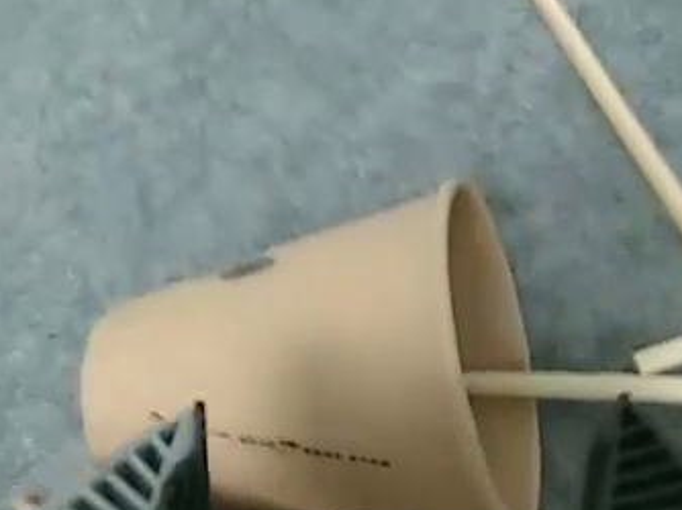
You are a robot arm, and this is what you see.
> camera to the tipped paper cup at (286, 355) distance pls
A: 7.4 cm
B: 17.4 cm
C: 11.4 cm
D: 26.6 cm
B
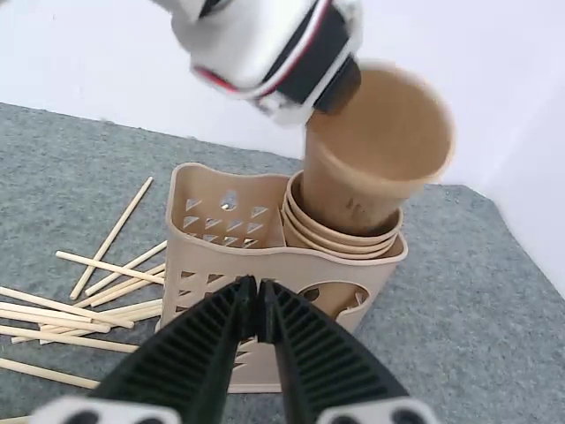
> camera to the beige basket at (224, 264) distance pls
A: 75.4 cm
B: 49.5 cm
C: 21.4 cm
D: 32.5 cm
C
